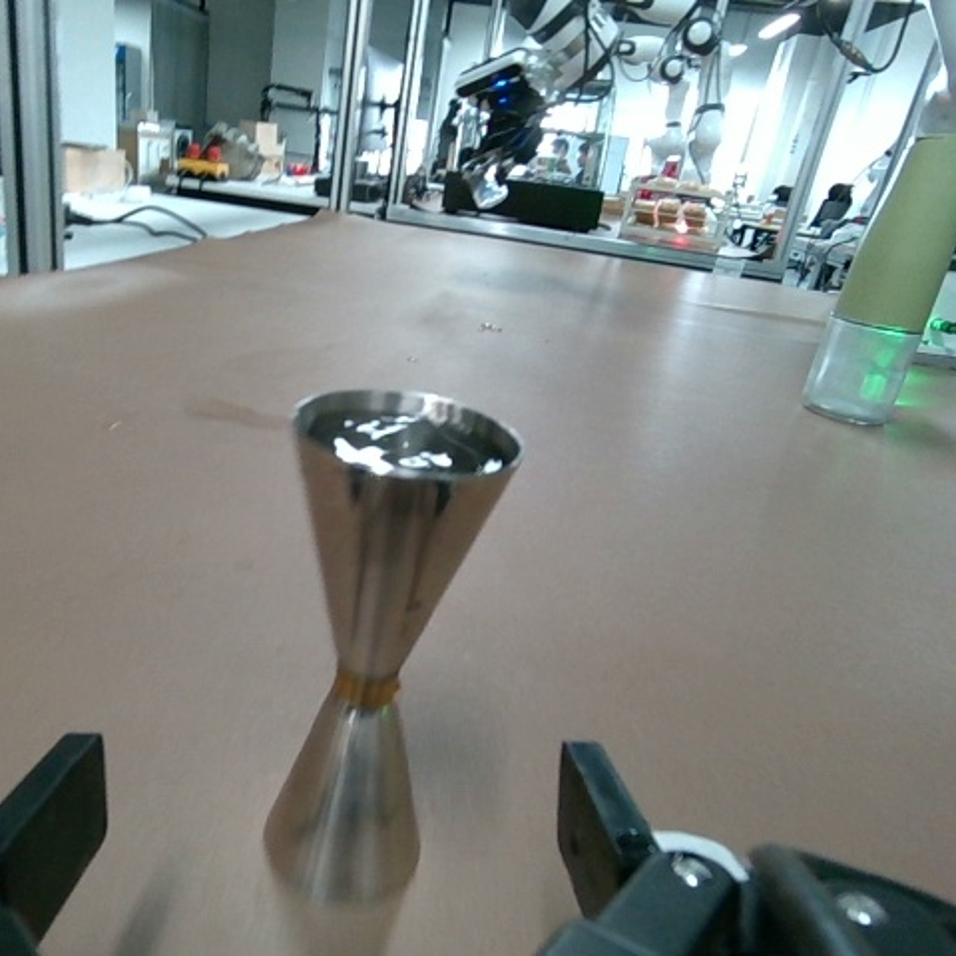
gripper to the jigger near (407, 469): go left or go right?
Right
